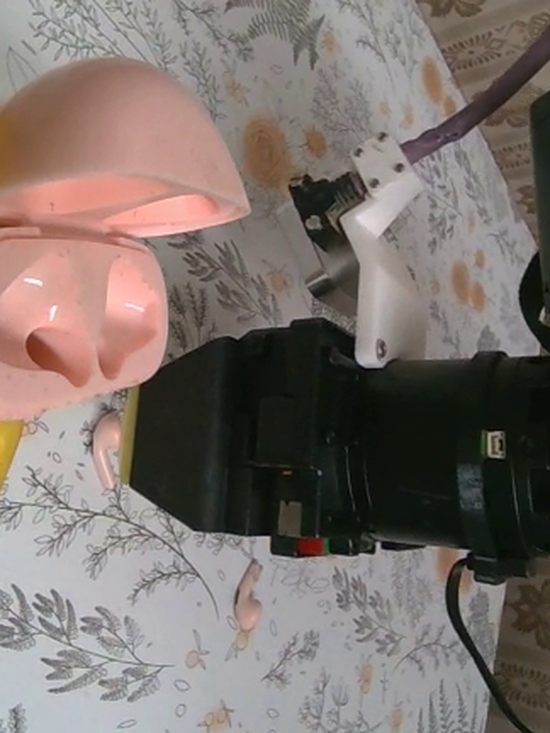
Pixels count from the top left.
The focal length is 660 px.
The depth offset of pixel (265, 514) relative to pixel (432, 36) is -380 mm.
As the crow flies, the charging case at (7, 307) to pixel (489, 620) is 646 mm.
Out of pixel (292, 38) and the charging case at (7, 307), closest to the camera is the charging case at (7, 307).
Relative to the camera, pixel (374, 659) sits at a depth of 471 mm.
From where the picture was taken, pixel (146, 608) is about 312 mm away.
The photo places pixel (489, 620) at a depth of 631 mm.
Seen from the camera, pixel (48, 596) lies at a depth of 271 mm.
